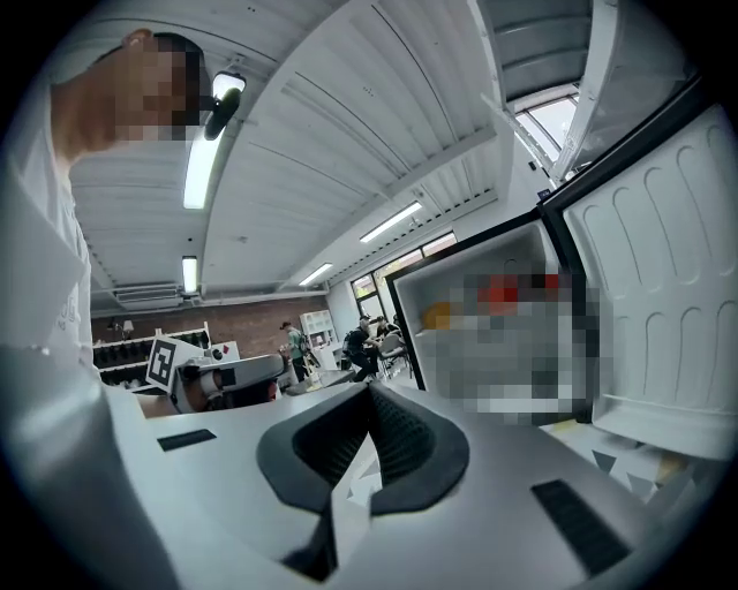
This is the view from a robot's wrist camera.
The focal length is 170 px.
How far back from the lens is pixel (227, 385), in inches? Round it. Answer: Roughly 6 inches.
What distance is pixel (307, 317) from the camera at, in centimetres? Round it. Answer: Roughly 492 centimetres.
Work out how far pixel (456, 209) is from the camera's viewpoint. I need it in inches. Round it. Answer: Roughly 135 inches.
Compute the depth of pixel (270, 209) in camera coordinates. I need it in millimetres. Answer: Roughly 2008 millimetres.
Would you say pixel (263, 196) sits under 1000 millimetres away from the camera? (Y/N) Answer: N.
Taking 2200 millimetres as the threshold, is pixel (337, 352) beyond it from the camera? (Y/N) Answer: Y.
